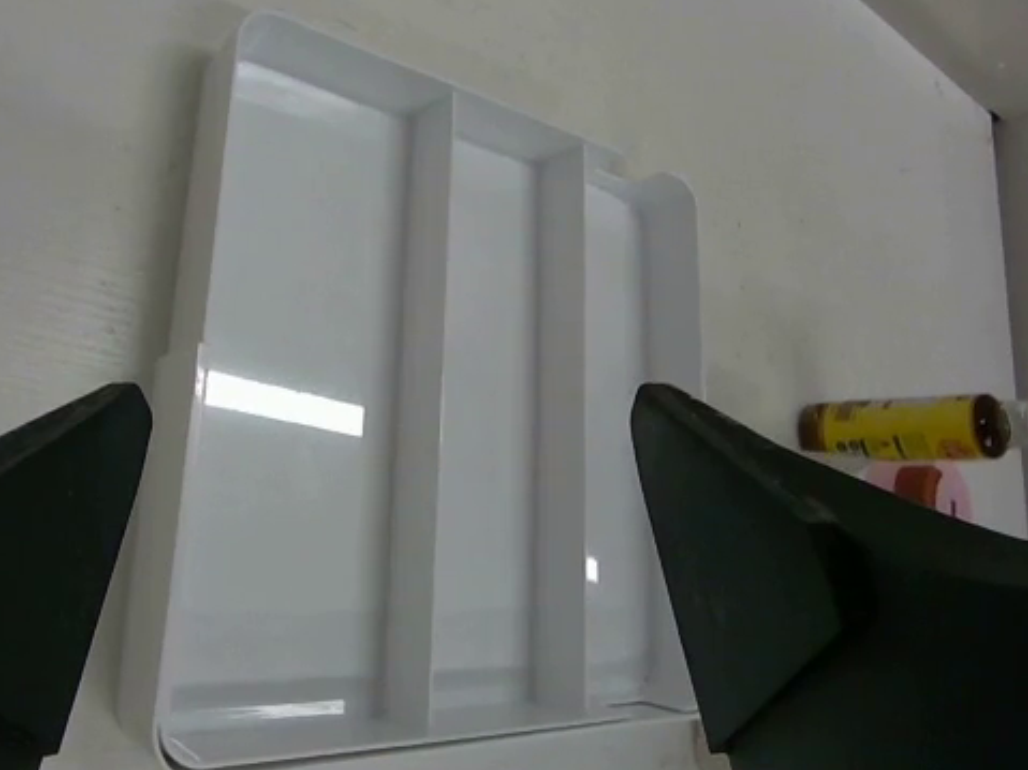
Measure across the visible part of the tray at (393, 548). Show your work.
Real span ≈ 27.1 cm
Edge pixels: (405, 744), (423, 75)
Apparent span = √((423 - 405)² + (744 - 75)²) = 669 px
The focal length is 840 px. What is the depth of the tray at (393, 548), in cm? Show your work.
Distance = focal length × real span / apparent span = 840 × 27.1 / 669 = 34.0 cm
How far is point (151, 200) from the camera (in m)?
0.316
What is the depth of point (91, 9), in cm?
31.6
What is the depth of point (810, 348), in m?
0.555
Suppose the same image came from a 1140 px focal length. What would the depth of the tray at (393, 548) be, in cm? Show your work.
Distance = focal length × real span / apparent span = 1140 × 27.1 / 669 = 46.2 cm
